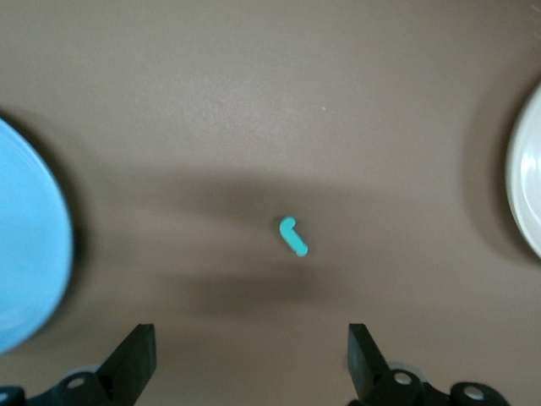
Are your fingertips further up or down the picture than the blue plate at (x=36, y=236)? Down.
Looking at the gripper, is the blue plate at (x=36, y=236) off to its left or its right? Left.
